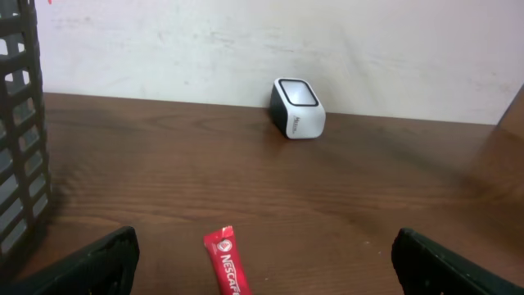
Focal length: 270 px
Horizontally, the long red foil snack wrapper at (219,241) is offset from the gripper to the left.
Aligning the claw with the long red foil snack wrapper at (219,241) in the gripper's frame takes 1.9 inches to the left and 5.7 inches down.
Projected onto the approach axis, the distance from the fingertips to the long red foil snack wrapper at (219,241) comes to 5.6 inches.
